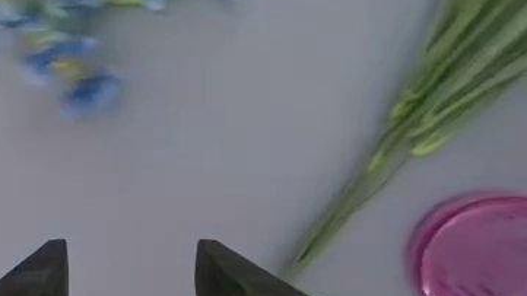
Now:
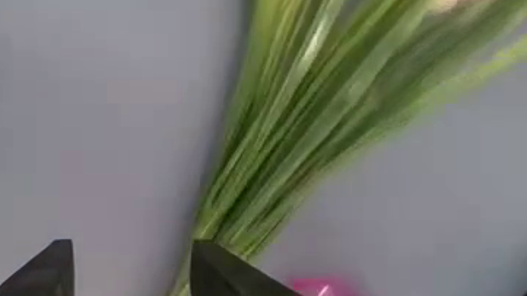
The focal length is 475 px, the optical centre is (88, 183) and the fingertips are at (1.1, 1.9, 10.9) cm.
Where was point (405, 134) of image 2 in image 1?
out of view
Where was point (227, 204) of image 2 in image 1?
[421, 92]
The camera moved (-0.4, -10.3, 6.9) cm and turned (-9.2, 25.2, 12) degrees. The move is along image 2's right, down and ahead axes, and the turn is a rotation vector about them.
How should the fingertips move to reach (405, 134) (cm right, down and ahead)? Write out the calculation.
Same point in image 1: out of view, so can't triangulate
Estimated depth ≈ 17.0 cm
Right of the camera ≈ 11.5 cm
Down from the camera ≈ -1.8 cm
From the fingertips = (right, down, depth) - fingertips = (11.5, -1.8, 17.0) - (1.1, 1.9, 10.9) = (10.4, -3.7, 6.1) cm
If I closed now, would that point be between the fingertips? no
